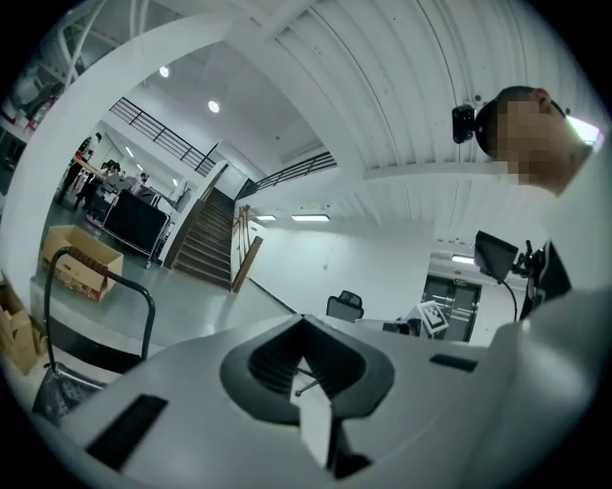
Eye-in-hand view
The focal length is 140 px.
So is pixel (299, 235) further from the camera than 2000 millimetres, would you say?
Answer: Yep
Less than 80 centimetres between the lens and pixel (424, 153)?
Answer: Nope
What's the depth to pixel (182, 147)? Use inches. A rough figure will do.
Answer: 173 inches
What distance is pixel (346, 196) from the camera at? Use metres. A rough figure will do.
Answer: 2.69 metres
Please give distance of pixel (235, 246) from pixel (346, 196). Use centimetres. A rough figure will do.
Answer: 331 centimetres
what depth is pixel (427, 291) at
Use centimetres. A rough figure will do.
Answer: 353 centimetres
